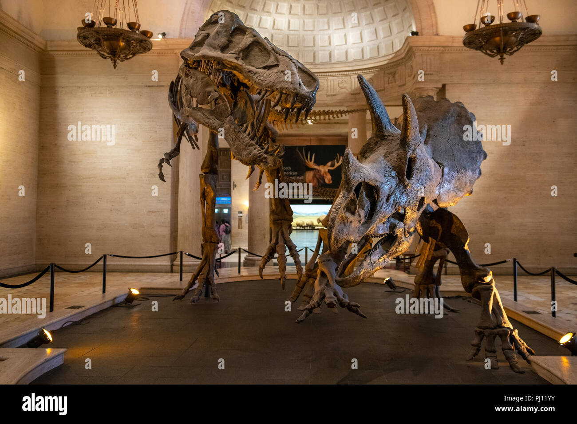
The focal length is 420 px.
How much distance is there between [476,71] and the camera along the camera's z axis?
1097 centimetres

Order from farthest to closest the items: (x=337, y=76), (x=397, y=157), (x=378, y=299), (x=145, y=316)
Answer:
(x=337, y=76) → (x=378, y=299) → (x=145, y=316) → (x=397, y=157)

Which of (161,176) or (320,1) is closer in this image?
(161,176)

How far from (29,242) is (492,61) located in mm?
13163

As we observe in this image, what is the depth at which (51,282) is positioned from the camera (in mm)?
5551

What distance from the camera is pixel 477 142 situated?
402cm

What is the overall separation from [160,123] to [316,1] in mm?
6660

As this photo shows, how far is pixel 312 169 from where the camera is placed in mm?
17641

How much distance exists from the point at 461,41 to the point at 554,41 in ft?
7.84

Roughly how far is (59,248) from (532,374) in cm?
1157

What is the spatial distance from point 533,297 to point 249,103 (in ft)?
20.8

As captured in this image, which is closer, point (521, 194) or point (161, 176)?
point (161, 176)

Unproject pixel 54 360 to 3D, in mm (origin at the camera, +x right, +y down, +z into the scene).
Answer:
(-2025, 1288, 3645)

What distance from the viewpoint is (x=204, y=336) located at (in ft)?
15.1

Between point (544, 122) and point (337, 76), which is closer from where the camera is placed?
point (544, 122)

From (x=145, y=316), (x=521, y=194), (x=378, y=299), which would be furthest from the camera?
(x=521, y=194)

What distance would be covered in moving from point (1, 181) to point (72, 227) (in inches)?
81.9

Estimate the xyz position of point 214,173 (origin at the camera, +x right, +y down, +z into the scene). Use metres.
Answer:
(-1.11, -0.58, 6.34)

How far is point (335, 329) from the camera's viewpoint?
4.89 metres

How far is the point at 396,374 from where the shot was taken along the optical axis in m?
3.45

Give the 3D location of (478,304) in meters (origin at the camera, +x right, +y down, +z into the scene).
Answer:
(2.96, 1.44, 6.57)

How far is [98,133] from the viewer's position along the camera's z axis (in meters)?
11.7

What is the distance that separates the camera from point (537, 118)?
1098 centimetres
